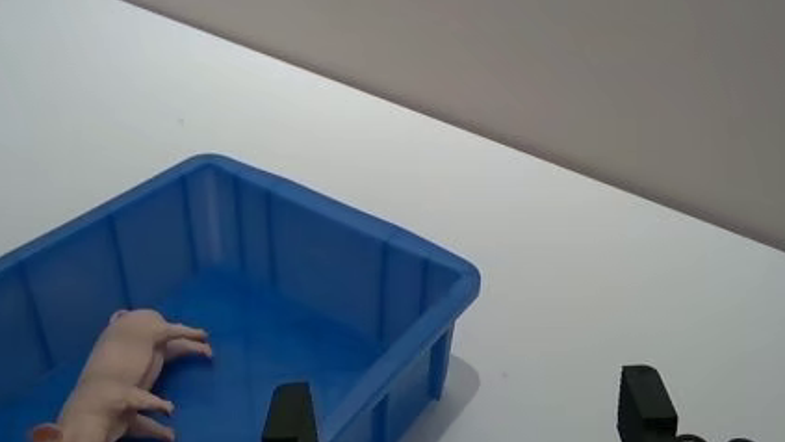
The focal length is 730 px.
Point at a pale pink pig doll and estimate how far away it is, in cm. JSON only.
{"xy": [128, 355], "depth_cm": 33.1}
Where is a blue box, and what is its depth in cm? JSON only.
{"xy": [314, 292], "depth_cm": 40.1}
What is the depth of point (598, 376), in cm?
39.2
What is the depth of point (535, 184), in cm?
54.9
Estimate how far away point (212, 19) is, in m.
0.722
